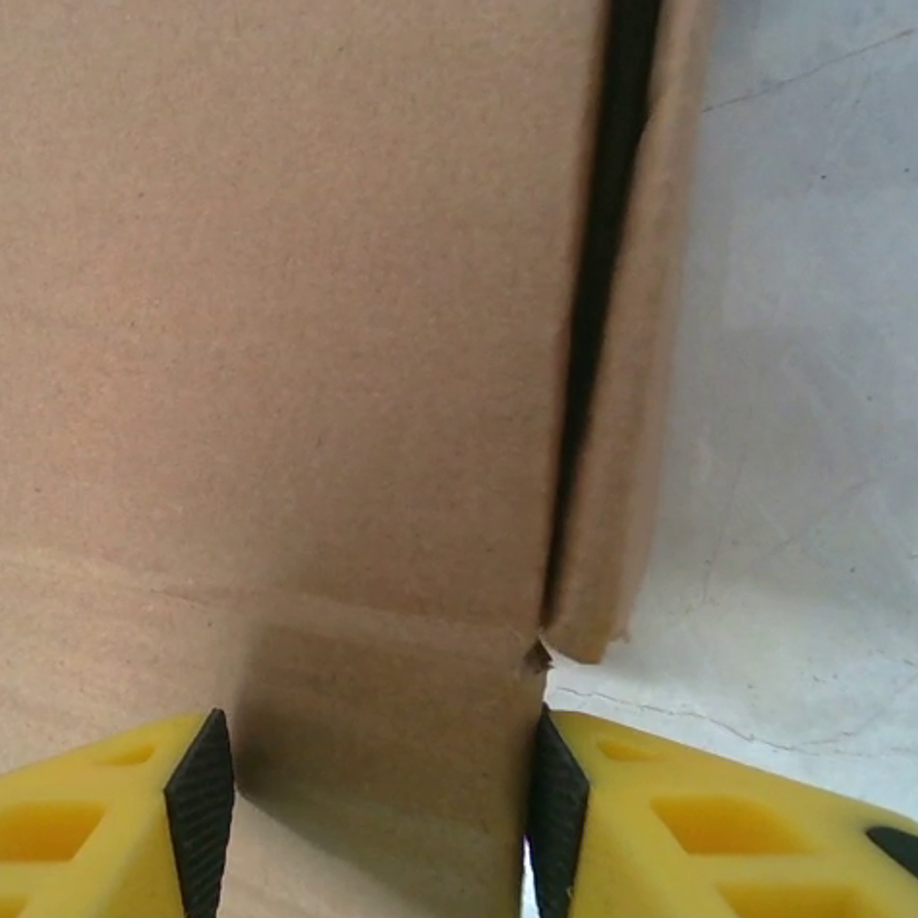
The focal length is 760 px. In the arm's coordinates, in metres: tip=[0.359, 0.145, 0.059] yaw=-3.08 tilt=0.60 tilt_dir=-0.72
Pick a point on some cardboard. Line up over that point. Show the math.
Cardboard: pixel (163, 319)
Where the gripper would land: (388, 740)
Gap right in the image ≈ -0.035 m
Gap up in the image ≈ 0.056 m
Image right, in the arm's axes = (cos(yaw), sin(yaw)) = (cos(-3.08), sin(-3.08)) = (-0.998, -0.062)
Image up, in the arm's axes = (-sin(yaw), cos(yaw)) = (0.062, -0.998)
Move = gap right × image right + gap up × image up = -0.035 × (-0.998, -0.062) + 0.056 × (0.062, -0.998) = (0.038, -0.054) m
Target = tip + move = (0.359, 0.145) + (0.038, -0.054) = (0.397, 0.091) m
Length of the move = √(0.038² + (-0.054)²) = 0.066 m
Lined up before moving (within 0.02 m)? 0.066 ≥ 0.02, so no
